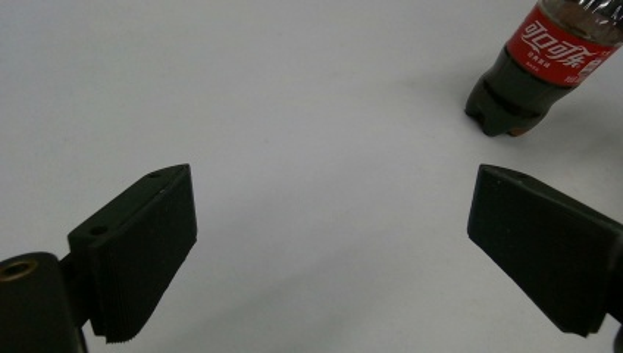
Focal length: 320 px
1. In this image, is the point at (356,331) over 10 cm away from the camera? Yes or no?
Yes.
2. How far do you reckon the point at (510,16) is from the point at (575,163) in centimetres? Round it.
25
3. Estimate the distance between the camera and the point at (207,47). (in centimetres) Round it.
28
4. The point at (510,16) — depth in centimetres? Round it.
43
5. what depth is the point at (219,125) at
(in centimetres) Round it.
23
